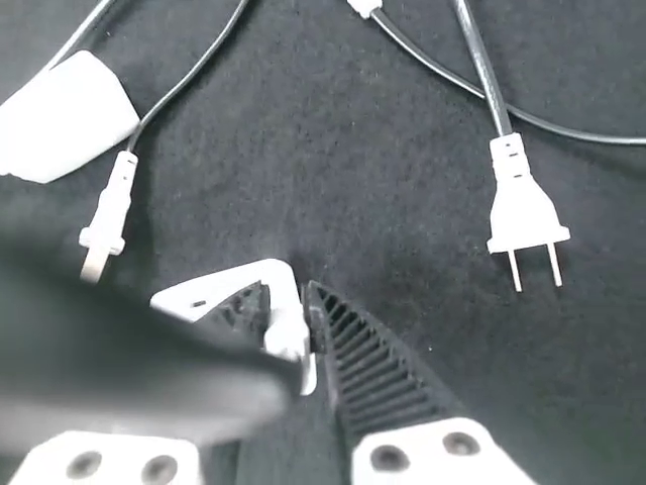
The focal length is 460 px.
Input: How far is the black table seen at [302, 152] from where the picture was taken (centimetres)?
Output: 17.5
Input: what is distance of the loose two-prong plug seen at [525, 207] to the camera
I need it in centimetres.
Output: 15.0
Input: how far point [233, 101] from the loose two-prong plug seen at [525, 207]
I need it in centimetres.
Output: 11.4
